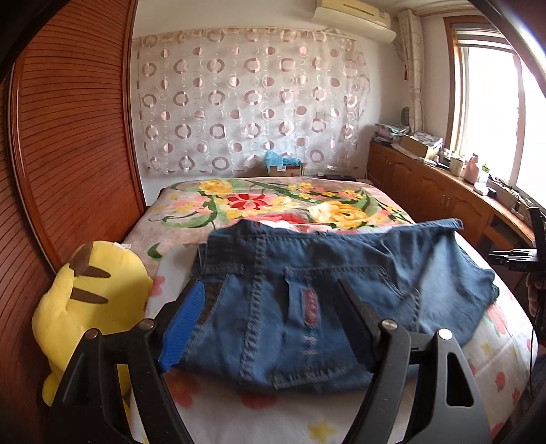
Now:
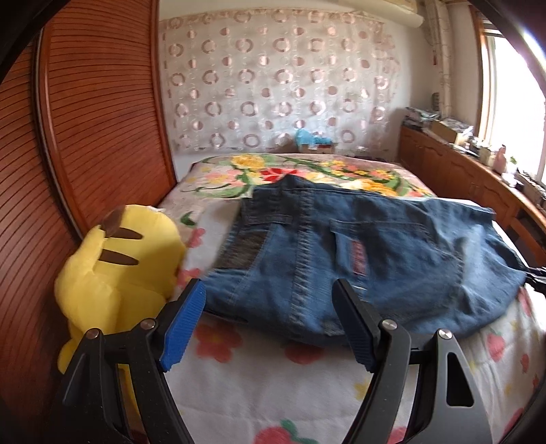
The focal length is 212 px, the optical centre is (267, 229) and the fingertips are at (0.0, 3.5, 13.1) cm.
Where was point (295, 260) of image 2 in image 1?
[246, 315]
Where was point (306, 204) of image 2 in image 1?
[260, 252]
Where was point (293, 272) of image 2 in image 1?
[244, 327]
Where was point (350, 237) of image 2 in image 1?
[304, 286]
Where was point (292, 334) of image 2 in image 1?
[242, 387]
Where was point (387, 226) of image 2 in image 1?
[344, 271]
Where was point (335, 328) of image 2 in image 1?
[283, 380]
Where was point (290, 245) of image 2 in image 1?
[243, 297]
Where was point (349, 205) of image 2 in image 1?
[304, 251]
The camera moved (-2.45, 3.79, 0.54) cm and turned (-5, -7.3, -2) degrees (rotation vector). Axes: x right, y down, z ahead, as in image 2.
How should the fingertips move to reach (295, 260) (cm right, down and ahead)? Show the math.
In image 1: (246, 315)
Lens distortion: too large to triangulate
Depth by eye ≈ 20.3 cm
Right of the camera = (x − centre x) × depth / focal length = (295 − 267) × 20.3 / 212 = 2.7 cm
Down from the camera = (y − centre y) × depth / focal length = (260 − 229) × 20.3 / 212 = 3.0 cm
Offset = (right, down, depth) − fingertips = (2.7, 3.0, 20.3) − (0.0, 3.5, 13.1) = (2.7, -0.5, 7.2) cm
Between the fingers? no
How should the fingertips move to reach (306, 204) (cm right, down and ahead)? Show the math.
In image 1: (260, 252)
Lens distortion: small
Without the rotation = (260, 252) rotated by (5, 7.3, 2) degrees = (287, 234)
Shift in y = 234 − 204 = 30 px
Pixels from centre = 234 − 229 = 5 px
Depth = (focal length × move down − pixels from centre × move ahead) / shift = (212 × 3.79 − 5 × 0.54) / 30 = (803.48 − 2.7) / 30 = 800.78 / 30 = 26.7 cm
Right of the camera = (x − centre x) × depth / focal length = (306 − 267) × 26.7 / 212 = 4.9 cm
Down from the camera = (y − centre y) × depth / focal length = (204 − 229) × 26.7 / 212 = -3.1 cm
Offset = (right, down, depth) − fingertips = (4.9, -3.1, 26.7) − (0.0, 3.5, 13.1) = (4.9, -6.6, 13.6) cm
Between the fingers? no
